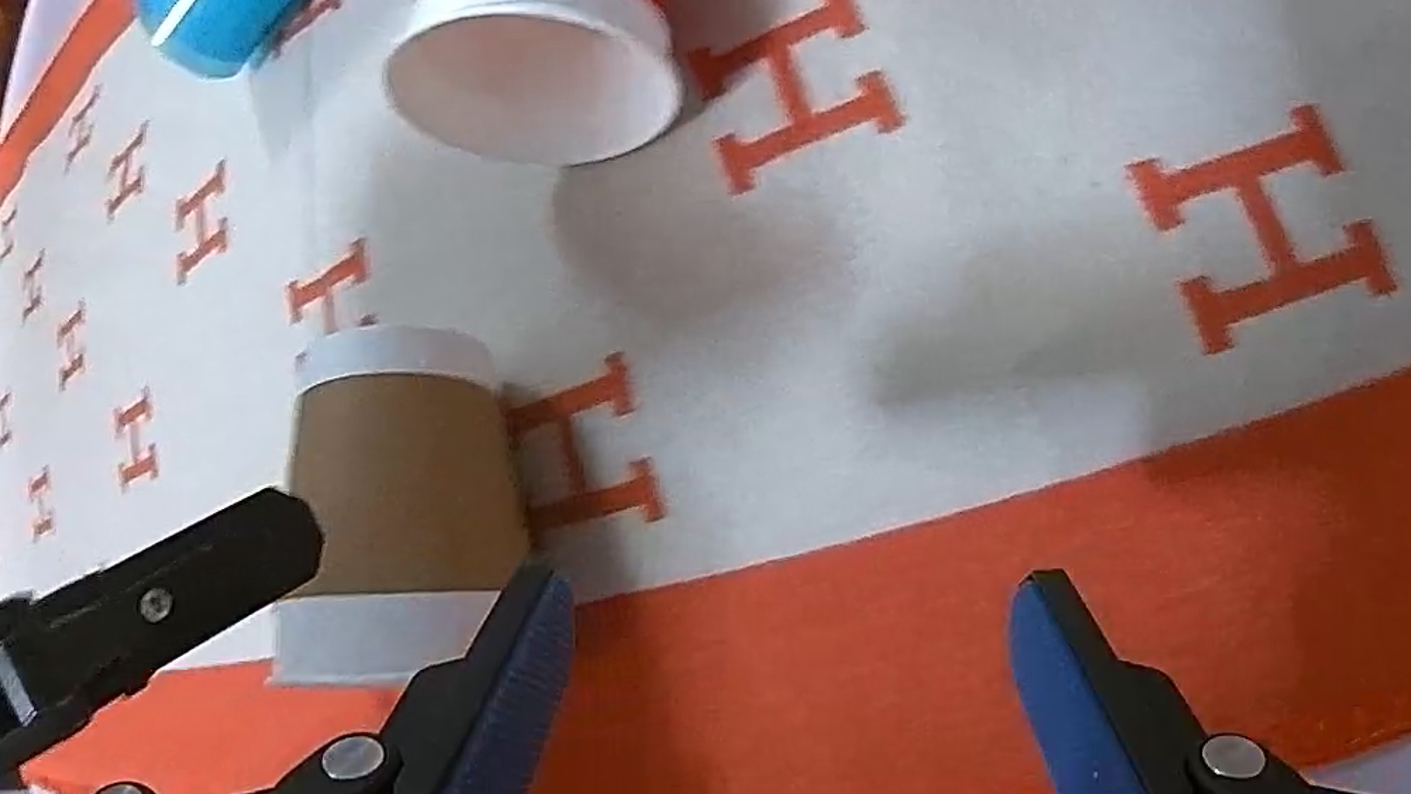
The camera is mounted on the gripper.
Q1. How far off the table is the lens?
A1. 187 millimetres

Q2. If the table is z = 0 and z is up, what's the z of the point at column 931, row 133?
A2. 0 millimetres

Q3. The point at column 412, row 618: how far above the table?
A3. 53 millimetres

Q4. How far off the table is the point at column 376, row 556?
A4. 56 millimetres

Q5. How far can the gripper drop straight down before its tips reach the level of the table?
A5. 65 millimetres

